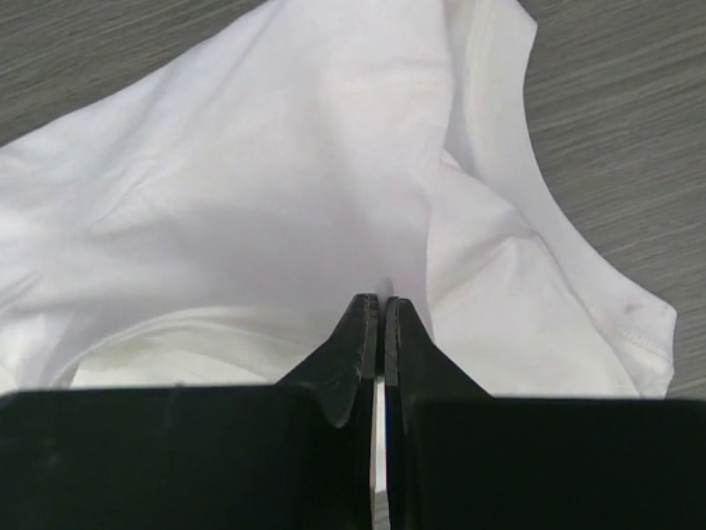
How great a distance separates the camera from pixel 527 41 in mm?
244

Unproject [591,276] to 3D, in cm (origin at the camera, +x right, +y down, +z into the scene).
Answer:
(10.9, 0.5, 24.4)

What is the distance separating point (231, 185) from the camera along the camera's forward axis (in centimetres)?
26.3

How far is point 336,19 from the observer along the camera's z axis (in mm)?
247

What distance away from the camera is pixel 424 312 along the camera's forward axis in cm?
24.6

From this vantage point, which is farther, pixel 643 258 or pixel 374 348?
pixel 643 258

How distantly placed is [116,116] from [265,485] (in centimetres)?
28.8

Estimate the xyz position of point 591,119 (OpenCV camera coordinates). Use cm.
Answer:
(11.0, -6.8, 24.5)

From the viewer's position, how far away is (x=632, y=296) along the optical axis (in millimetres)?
238

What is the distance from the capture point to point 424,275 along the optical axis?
0.25 m

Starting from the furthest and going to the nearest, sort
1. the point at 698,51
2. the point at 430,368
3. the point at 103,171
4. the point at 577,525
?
the point at 103,171 → the point at 698,51 → the point at 430,368 → the point at 577,525

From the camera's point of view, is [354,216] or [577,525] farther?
[354,216]

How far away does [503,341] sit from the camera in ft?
0.80

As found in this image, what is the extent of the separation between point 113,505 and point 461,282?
220mm

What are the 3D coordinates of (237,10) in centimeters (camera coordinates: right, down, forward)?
(-5.7, -12.7, 27.4)

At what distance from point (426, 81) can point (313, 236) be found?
0.09m

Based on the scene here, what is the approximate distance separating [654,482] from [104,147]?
297 mm

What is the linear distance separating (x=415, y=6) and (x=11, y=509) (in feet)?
0.81

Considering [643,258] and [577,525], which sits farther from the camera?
[643,258]

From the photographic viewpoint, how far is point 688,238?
0.784 ft

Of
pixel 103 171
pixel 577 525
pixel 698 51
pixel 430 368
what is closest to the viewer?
pixel 577 525

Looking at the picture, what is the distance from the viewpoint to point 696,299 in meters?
0.24

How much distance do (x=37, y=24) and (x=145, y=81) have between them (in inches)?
2.74
